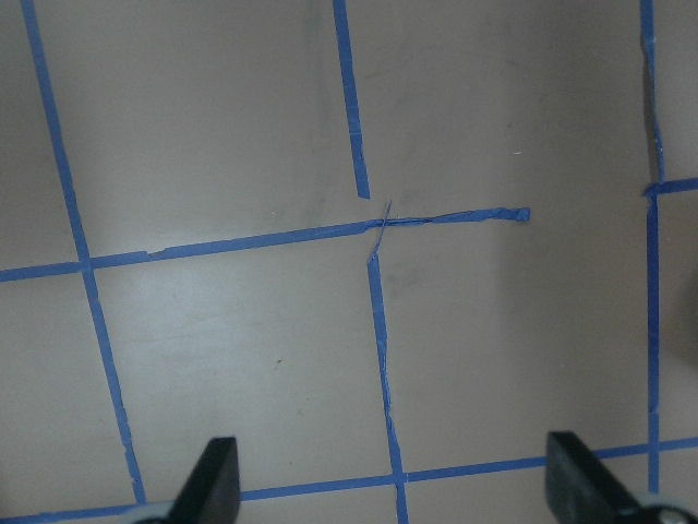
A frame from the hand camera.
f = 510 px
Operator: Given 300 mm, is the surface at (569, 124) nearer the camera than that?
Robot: no
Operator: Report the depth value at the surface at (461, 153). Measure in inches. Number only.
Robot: 16.3
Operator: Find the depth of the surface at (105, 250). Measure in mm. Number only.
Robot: 432
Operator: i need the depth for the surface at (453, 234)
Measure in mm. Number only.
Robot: 427
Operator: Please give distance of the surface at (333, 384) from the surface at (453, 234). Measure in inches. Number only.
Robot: 6.7
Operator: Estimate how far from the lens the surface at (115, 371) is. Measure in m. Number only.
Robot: 0.453
